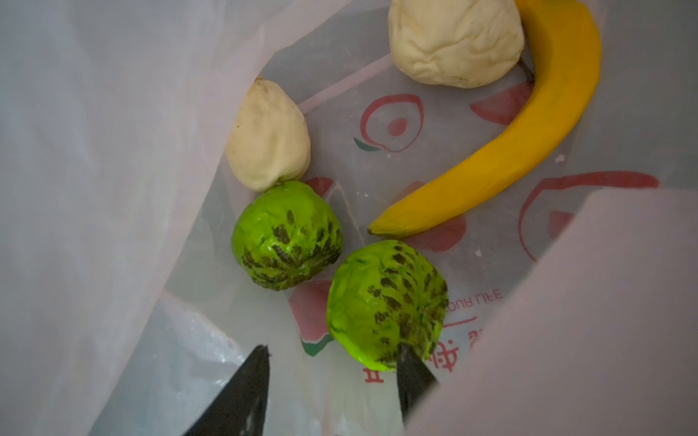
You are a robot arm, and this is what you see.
farther from camera (the point at <389, 341> vs the point at <529, 246>) - The point at <529, 246>
more distant: the yellow banana near <529, 144> or the point at <364, 305> - The yellow banana near <529, 144>
proximity winner the point at <466, 216> vs the point at <183, 399> - The point at <466, 216>
distance from camera to the point at <324, 248> - 6.5 in
